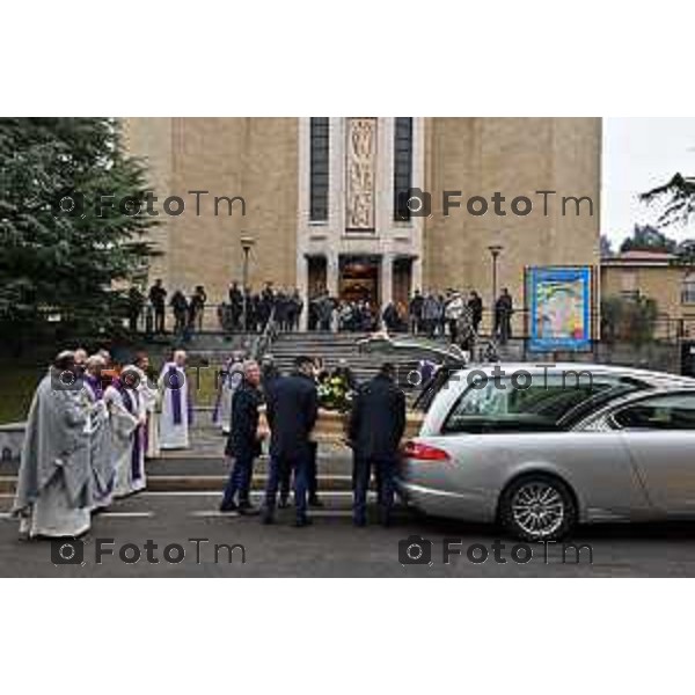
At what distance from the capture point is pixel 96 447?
1055cm

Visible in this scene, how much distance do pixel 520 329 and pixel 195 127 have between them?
16.0 metres

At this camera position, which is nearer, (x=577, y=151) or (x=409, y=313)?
(x=409, y=313)

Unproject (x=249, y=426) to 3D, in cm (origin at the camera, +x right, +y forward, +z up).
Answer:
(-109, 1108, -89)

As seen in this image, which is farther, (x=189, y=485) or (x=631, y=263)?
(x=631, y=263)

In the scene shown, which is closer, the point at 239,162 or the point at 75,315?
the point at 75,315

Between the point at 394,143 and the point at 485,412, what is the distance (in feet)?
112

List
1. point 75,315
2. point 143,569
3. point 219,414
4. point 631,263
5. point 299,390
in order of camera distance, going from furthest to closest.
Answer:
point 631,263
point 75,315
point 219,414
point 299,390
point 143,569

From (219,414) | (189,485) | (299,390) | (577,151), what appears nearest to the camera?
(299,390)

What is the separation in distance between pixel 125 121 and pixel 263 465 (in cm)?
2147

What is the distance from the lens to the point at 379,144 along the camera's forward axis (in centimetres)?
4216

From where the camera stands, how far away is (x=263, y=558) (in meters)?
8.62

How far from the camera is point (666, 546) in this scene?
9.03m

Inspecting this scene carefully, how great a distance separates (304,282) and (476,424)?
33782mm

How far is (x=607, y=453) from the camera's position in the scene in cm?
910

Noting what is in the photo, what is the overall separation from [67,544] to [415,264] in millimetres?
34690

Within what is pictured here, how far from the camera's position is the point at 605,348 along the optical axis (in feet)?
93.1

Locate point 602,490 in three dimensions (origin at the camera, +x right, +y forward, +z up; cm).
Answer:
(235, 912, -131)

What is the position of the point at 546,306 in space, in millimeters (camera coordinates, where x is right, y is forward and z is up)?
(3429, 17125, 710)

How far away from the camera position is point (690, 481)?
9.10 meters

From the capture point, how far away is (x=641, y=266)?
61500 millimetres

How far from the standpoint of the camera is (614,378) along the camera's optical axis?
31.6ft

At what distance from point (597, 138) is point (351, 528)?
120 ft
